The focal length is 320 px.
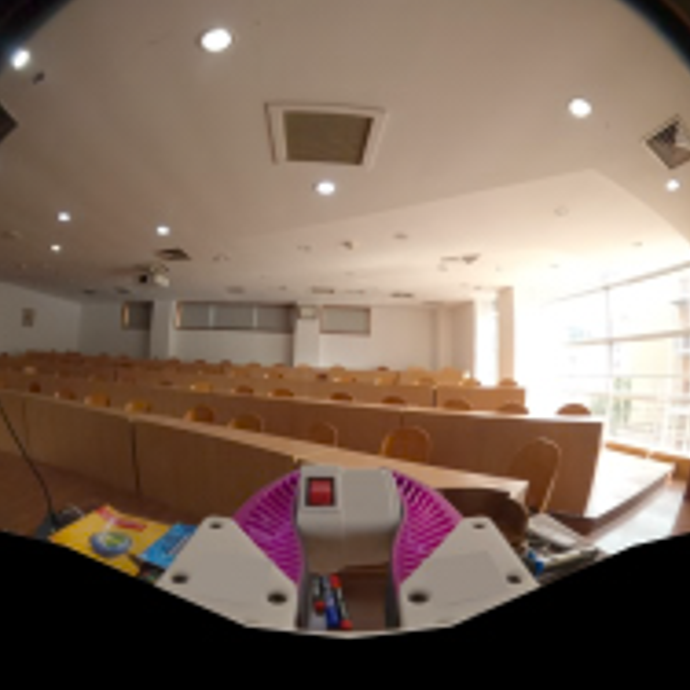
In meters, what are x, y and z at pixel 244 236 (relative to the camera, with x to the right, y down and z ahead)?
(-0.963, -1.033, 2.841)

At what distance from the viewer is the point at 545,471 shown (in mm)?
1637

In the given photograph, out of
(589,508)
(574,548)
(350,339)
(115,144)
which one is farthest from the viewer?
(350,339)

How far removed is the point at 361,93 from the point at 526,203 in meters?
1.543

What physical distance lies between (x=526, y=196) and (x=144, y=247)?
3.607 meters

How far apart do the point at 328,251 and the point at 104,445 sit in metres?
3.066

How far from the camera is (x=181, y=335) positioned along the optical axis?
22.017ft

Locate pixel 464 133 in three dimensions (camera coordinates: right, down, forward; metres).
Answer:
(0.567, -1.014, 1.212)

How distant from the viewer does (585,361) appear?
13.341 feet

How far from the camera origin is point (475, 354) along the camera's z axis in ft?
19.808

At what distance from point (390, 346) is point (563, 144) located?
588.0cm

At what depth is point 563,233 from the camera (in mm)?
2291

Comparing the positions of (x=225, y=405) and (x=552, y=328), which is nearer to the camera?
(x=225, y=405)

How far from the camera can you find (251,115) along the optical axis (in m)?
1.137

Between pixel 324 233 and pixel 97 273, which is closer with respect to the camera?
pixel 324 233

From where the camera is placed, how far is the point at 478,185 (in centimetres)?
171.8

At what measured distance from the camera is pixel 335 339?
683.8 cm

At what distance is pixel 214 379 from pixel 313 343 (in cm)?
250.5

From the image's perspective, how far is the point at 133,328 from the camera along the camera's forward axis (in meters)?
6.253

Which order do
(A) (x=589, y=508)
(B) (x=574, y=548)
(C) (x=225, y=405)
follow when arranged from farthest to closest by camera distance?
(C) (x=225, y=405) > (A) (x=589, y=508) > (B) (x=574, y=548)

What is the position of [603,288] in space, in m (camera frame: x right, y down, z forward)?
(3.892, -0.870, 3.582)

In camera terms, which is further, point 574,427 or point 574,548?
point 574,427

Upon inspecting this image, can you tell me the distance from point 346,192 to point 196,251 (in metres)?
2.040
